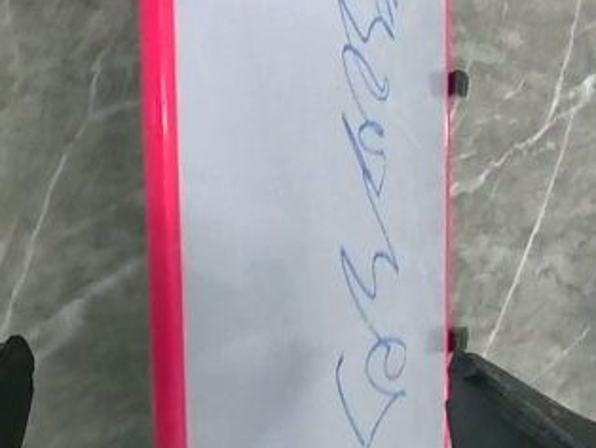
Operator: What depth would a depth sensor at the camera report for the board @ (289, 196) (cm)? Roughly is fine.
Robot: I'd estimate 21cm.
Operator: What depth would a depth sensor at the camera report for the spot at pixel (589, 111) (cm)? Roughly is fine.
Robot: I'd estimate 53cm.
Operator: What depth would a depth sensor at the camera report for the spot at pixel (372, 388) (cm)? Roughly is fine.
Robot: I'd estimate 29cm.
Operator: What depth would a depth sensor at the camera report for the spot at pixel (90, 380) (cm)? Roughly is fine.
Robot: I'd estimate 35cm.
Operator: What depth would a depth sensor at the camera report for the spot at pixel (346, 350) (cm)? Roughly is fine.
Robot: I'd estimate 26cm.
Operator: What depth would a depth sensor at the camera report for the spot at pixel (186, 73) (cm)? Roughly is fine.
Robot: I'd estimate 16cm.
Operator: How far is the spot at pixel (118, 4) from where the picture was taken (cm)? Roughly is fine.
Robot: It's roughly 36cm from the lens.
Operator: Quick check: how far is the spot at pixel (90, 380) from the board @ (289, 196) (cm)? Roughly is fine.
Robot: Approximately 19cm.
